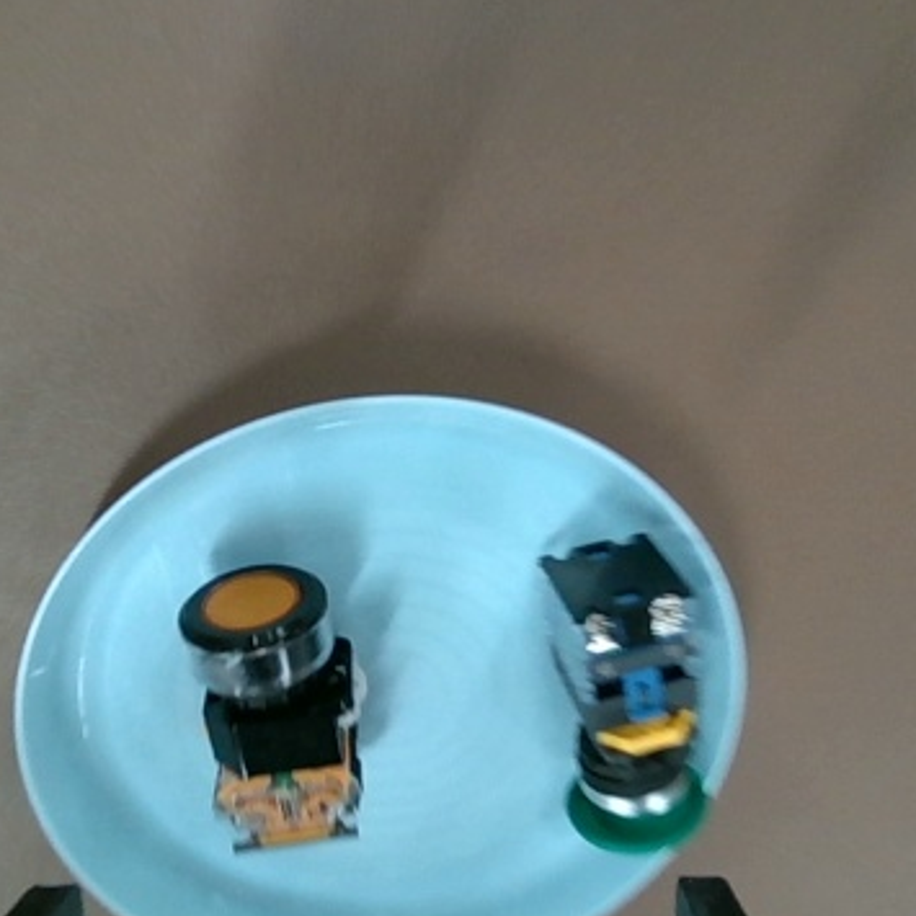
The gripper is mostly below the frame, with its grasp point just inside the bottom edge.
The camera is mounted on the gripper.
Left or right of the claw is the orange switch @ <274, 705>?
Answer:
I'm going with left.
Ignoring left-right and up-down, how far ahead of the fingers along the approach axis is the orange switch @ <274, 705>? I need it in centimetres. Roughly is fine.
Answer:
It's 7 centimetres.
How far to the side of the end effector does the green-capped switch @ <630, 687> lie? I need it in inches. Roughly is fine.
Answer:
Best guess: 2 inches right.
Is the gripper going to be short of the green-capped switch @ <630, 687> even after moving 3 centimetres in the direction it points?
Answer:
Yep.
